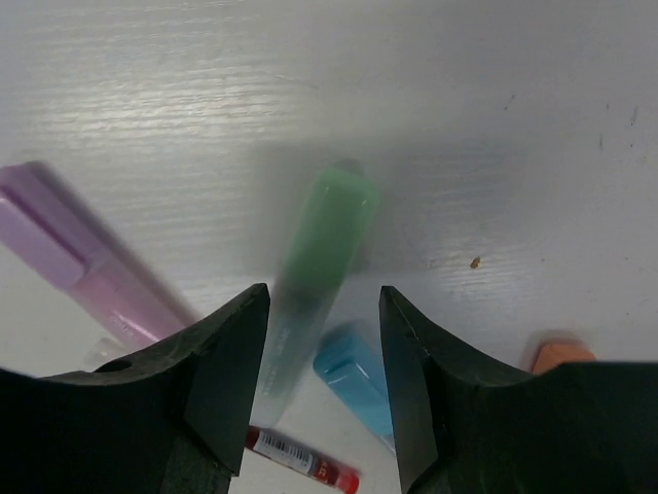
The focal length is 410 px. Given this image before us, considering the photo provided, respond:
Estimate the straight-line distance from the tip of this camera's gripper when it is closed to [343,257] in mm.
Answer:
16

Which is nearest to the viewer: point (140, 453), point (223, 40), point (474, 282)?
point (140, 453)

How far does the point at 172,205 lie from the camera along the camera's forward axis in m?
0.152

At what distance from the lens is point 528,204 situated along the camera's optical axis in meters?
0.155

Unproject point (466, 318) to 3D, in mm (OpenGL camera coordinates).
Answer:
(55, -32, -172)

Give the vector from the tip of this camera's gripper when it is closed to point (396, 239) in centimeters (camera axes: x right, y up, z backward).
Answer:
(2.9, 2.1, -0.9)

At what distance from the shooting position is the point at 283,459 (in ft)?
0.623

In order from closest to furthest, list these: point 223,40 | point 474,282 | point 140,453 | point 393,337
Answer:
point 140,453 → point 393,337 → point 223,40 → point 474,282

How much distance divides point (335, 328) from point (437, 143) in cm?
8.5

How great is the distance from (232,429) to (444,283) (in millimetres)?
99

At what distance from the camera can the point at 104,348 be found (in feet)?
0.567

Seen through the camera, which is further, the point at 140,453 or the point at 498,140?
the point at 498,140

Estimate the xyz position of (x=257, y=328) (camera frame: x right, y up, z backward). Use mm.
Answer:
(-27, -28, -133)

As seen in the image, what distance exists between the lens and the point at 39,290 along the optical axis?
6.40 inches

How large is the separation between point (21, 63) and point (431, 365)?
0.160 meters

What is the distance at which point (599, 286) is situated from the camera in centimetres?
16.8

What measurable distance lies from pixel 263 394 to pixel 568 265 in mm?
143

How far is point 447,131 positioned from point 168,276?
12.1cm

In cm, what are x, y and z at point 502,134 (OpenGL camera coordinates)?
(5.9, 4.0, -14.5)

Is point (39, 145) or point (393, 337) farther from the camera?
point (39, 145)

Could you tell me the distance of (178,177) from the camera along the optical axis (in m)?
0.148

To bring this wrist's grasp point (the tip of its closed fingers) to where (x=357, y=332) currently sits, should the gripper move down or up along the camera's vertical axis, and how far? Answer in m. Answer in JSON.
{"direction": "down", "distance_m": 0.019}

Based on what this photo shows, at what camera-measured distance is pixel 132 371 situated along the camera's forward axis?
7.2 centimetres

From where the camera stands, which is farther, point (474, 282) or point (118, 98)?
point (474, 282)

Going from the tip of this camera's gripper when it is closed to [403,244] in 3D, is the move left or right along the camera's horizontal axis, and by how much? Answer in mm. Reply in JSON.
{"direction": "right", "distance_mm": 32}

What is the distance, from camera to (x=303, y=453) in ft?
0.636

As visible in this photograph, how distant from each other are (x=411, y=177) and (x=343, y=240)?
0.114 feet
